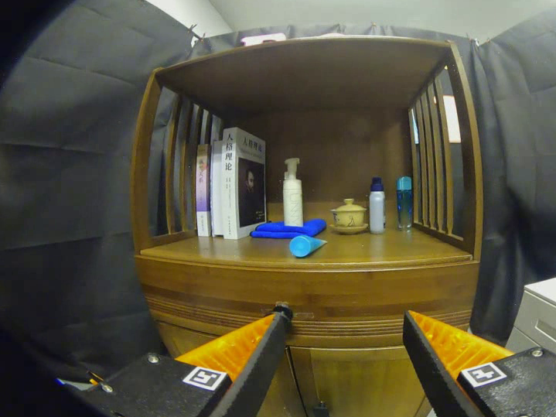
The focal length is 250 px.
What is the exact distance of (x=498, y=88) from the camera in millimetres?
852

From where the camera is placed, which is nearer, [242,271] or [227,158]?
[242,271]

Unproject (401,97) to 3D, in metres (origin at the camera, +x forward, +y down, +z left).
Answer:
(0.490, -0.304, -0.273)

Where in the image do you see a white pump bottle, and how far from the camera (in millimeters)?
(293, 194), 571 millimeters

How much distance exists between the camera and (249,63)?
0.387 metres

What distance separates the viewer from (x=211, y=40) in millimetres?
1213

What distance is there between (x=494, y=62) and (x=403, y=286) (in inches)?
64.97

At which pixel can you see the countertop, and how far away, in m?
(380, 250), 0.362 m

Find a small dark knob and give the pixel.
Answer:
(282, 307)

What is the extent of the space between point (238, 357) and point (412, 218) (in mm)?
575

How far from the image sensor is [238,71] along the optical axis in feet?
1.373

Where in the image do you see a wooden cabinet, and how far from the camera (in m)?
(310, 284), 0.307 m

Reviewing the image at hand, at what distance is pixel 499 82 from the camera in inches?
32.99

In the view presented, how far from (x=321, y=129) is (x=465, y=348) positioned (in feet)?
2.116

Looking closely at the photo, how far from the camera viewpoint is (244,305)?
1.101 ft

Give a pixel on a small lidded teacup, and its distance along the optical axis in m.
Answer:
(349, 217), 0.520 m

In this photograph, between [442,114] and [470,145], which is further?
[442,114]

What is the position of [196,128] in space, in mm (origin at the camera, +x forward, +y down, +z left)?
(567, -217, 208)

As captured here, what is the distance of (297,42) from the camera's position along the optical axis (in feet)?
1.048

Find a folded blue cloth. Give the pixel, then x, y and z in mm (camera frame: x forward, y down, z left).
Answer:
(289,229), at (526, 50, -23)

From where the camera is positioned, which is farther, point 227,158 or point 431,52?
point 227,158

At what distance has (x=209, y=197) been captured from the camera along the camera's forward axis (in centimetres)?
56.3

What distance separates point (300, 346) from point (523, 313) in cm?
47.3
